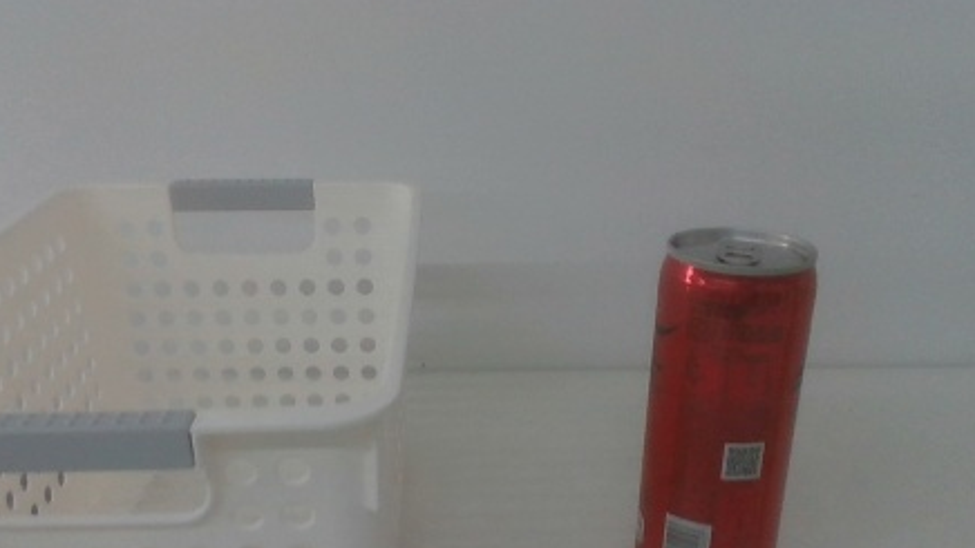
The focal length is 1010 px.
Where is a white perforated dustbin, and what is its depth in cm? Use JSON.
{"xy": [108, 464], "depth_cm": 26.8}
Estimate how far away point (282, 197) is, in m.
0.51
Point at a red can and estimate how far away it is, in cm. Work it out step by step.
Location: (727, 419)
Edge pixels: (650, 409), (794, 428)
Span in the image = √((794 - 650)² + (428 - 409)²) = 145 px
Real span ≈ 5.2 cm
Distance = focal length × real span / span in the image = 1010 × 5.2 / 145 = 36.2 cm
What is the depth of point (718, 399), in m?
0.36
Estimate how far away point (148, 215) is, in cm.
51.7
